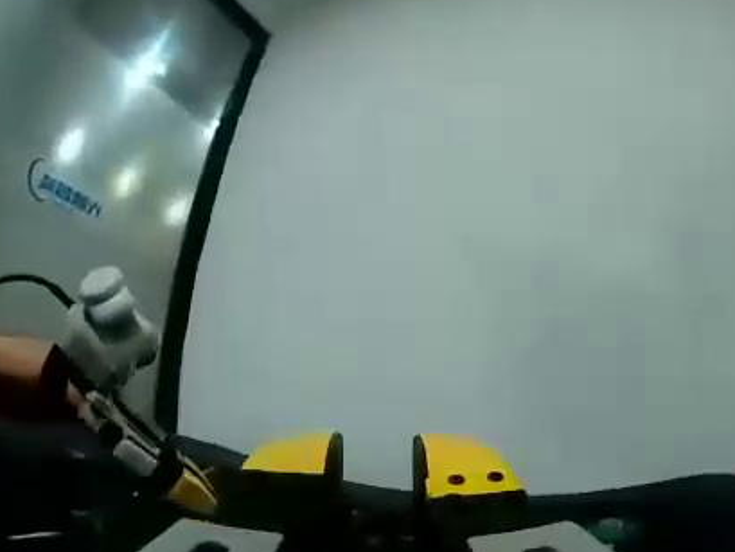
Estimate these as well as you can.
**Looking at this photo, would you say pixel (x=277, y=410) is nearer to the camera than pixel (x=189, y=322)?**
Yes

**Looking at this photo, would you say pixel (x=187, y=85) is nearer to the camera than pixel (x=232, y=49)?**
Yes

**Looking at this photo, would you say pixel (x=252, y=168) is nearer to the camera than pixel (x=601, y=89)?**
No

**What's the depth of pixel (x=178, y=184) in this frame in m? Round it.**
1.05 m

